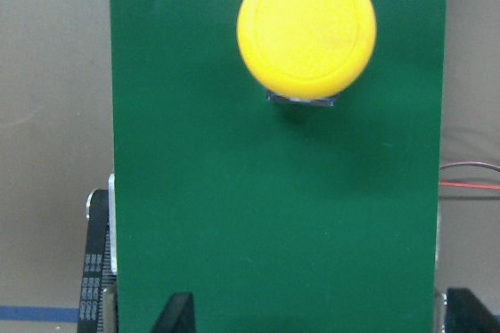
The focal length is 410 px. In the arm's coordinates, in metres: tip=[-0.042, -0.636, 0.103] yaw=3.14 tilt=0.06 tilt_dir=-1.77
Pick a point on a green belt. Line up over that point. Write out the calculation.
Green belt: pixel (268, 231)
Spot straight below the gripper: (311, 271)
Error right in the picture ≈ -0.020 m
Error up in the picture ≈ 0.019 m
Picture right, in the arm's axes = (cos(yaw), sin(yaw)) = (cos(3.14), sin(3.14)) = (-1.000, 0.002)
Picture up, in the arm's axes = (-sin(yaw), cos(yaw)) = (-0.002, -1.000)
Move = error right * picture right + error up * picture up = -0.020 * (-1.000, 0.002) + 0.019 * (-0.002, -1.000) = (0.020, -0.019) m
Goal = tip + move = (-0.042, -0.636) + (0.020, -0.019) = (-0.022, -0.655) m
Distance to move = sqrt(0.020^2 + (-0.019)^2) = 0.028 m
Lined up already (within 0.02 m)? 0.028 >= 0.02, so no
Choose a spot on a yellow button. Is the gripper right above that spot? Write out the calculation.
Yellow button: pixel (307, 28)
Spot straight below the gripper: (311, 271)
Error right in the picture ≈ -0.004 m
Error up in the picture ≈ 0.097 m
Picture right, in the arm's axes = (cos(yaw), sin(yaw)) = (cos(3.14), sin(3.14)) = (-1.000, 0.002)
Picture up, in the arm's axes = (-sin(yaw), cos(yaw)) = (-0.002, -1.000)
Move = error right * picture right + error up * picture up = -0.004 * (-1.000, 0.002) + 0.097 * (-0.002, -1.000) = (0.004, -0.097) m
Goal = tip + move = (-0.042, -0.636) + (0.004, -0.097) = (-0.038, -0.733) m
Distance to move = sqrt(0.004^2 + (-0.097)^2) = 0.097 m
Lined up (within 0.02 m)? 0.097 >= 0.02, so no
